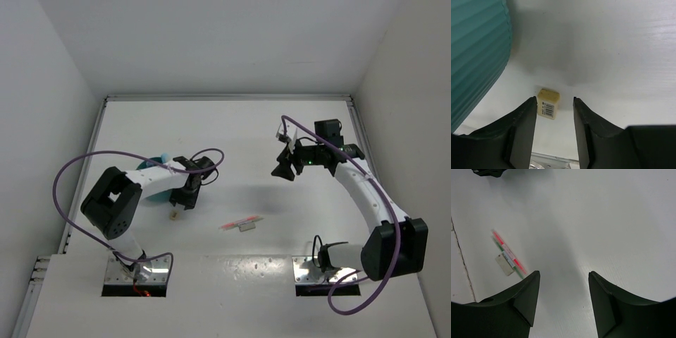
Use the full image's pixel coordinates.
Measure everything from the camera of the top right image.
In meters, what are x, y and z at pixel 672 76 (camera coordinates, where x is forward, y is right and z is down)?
(0.127, 0.084, -0.007)

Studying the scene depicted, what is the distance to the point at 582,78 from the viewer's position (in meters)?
0.154

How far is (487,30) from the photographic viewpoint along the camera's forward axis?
0.092 metres

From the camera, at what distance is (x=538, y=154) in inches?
11.64

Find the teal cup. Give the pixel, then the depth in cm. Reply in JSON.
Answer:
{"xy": [464, 42], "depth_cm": 7.7}

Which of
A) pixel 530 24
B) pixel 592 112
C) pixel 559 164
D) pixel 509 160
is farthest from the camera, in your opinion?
pixel 559 164

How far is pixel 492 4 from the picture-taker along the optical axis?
0.309ft

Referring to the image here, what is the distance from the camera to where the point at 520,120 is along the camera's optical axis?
9.2 cm

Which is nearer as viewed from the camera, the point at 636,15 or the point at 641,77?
the point at 636,15

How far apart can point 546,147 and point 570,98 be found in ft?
0.442

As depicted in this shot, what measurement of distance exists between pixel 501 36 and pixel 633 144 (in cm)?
10.2

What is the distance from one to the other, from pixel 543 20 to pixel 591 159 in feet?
0.341

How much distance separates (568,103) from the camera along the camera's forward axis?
0.182 m

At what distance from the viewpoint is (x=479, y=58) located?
3.50 inches

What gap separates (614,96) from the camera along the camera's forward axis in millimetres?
157

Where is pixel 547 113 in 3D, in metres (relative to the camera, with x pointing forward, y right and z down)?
(0.185, -0.017, 0.033)

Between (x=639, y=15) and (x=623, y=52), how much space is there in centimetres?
2.8

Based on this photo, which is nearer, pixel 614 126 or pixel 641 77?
pixel 614 126
